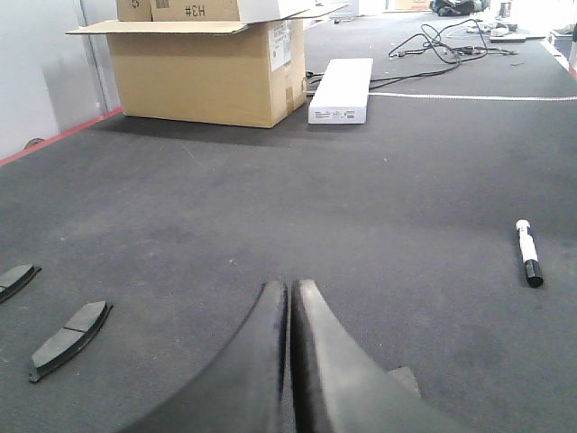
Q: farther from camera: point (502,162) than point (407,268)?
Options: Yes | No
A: Yes
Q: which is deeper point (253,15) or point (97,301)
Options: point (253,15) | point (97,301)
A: point (253,15)
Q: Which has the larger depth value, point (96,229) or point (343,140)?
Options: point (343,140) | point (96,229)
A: point (343,140)
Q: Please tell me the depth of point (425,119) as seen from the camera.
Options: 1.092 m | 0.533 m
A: 1.092 m
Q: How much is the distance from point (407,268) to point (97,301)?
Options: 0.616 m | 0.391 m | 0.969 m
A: 0.391 m
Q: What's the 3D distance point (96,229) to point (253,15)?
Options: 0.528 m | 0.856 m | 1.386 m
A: 0.528 m
